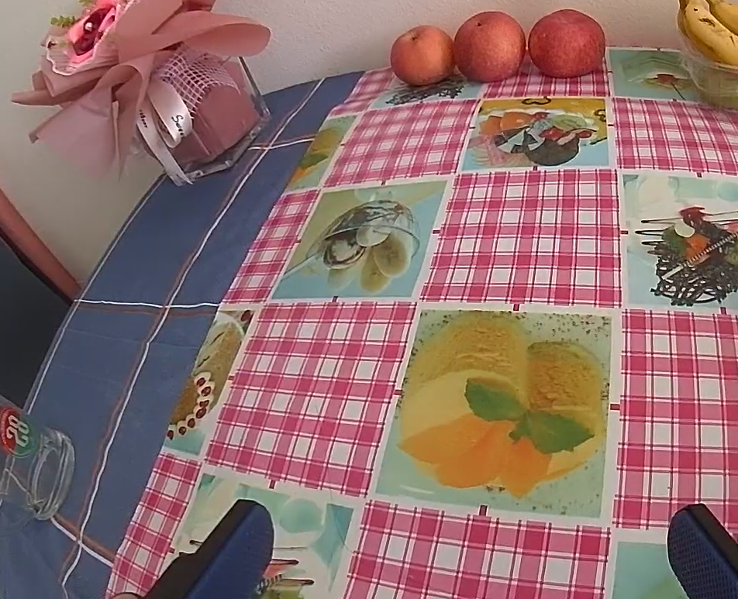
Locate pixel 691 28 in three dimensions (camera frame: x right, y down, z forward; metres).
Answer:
(0.245, -0.240, 0.280)

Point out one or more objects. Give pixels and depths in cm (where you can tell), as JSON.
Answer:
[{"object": "glass mug", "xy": [13, 453]}, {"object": "pink bouquet", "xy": [147, 50], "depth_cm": 35.9}]

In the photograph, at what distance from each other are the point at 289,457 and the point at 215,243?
24.7 centimetres

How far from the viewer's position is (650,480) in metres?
0.179

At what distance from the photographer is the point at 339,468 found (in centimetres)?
24.7

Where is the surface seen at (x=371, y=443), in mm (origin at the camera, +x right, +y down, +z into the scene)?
(0, 77, 249)

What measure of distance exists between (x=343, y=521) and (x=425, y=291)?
0.148 meters

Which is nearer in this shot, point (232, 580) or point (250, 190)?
point (232, 580)

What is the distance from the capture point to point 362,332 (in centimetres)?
30.0

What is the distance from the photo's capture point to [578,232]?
286 millimetres

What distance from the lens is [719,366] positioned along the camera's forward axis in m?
0.196

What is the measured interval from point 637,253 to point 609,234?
0.080 feet

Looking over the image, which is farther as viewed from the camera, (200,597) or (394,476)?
(394,476)

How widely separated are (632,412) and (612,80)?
0.354 m

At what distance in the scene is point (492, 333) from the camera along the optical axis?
26.3 cm

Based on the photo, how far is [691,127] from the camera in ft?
1.007

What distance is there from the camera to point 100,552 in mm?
273

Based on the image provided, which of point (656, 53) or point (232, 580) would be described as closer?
point (232, 580)
